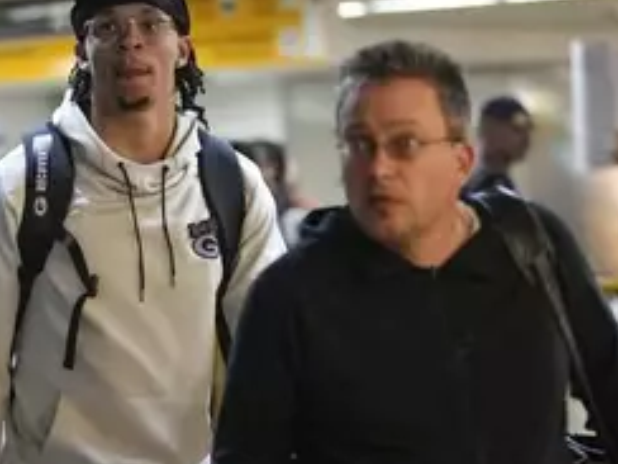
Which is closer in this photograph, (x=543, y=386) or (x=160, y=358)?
(x=543, y=386)

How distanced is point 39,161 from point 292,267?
94 cm

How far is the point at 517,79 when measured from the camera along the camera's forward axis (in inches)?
997

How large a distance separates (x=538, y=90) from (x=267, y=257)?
20592 mm

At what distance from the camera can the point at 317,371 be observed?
3.85m

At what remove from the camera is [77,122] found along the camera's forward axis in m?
4.74

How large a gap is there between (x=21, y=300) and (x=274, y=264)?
3.01 ft

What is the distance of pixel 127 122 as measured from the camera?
4719 millimetres

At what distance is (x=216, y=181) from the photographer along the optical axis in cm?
486

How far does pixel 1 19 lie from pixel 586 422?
1683cm

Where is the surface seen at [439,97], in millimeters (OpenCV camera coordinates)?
(213, -220, 3934)

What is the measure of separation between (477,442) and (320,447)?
0.26 metres

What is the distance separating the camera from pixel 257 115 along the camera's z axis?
24.5 m

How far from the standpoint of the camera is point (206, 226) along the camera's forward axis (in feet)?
15.7

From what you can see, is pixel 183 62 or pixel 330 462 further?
pixel 183 62

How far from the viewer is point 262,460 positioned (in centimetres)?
390

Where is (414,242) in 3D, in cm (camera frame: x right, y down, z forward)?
(17, 2, 390)

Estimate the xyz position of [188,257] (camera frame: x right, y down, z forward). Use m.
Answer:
(-0.24, 0.05, 4.75)

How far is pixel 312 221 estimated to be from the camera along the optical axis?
13.3 ft

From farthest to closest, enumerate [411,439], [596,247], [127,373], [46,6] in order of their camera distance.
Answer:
[46,6] > [596,247] > [127,373] > [411,439]

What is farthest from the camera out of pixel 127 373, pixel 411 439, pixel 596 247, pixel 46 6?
pixel 46 6

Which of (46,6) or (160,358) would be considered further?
(46,6)

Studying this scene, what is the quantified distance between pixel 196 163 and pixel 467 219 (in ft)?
3.26
